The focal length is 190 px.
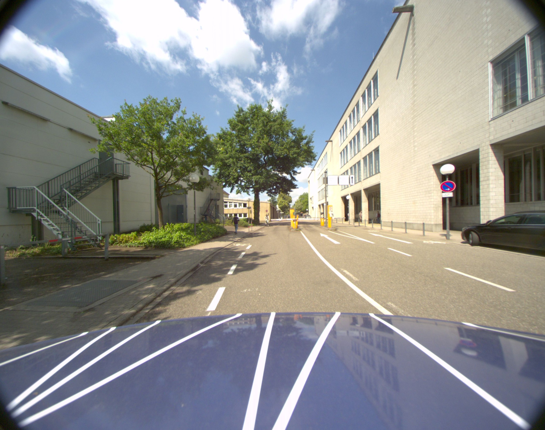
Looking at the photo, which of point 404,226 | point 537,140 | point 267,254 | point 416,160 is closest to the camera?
point 267,254

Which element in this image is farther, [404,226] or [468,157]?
[404,226]

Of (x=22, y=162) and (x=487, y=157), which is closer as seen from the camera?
(x=22, y=162)

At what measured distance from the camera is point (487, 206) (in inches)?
388

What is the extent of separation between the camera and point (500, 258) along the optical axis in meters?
6.68

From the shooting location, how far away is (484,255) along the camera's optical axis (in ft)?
23.9

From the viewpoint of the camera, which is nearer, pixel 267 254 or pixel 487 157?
pixel 267 254

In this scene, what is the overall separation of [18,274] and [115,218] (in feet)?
25.2

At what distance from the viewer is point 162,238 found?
8906mm

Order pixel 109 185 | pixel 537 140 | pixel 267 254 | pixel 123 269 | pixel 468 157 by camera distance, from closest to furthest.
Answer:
pixel 123 269 → pixel 267 254 → pixel 537 140 → pixel 468 157 → pixel 109 185

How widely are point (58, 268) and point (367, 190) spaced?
2822 centimetres

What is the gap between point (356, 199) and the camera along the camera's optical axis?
36.9m

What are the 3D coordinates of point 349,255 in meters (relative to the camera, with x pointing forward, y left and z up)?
(7.42, -2.93, -1.50)

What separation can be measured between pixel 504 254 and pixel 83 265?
50.2 ft

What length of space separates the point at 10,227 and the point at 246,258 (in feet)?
33.7

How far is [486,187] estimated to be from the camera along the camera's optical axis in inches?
389

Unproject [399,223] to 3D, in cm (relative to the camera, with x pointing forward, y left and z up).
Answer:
(1767, -1163, -63)

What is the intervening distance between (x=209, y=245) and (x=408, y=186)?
653 inches

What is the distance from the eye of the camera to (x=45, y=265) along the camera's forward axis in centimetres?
656

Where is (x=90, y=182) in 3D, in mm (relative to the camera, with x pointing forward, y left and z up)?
(11535, 11046, 2072)

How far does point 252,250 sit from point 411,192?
14.5 m

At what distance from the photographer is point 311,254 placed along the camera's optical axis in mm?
7987

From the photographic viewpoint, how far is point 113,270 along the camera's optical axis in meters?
5.93
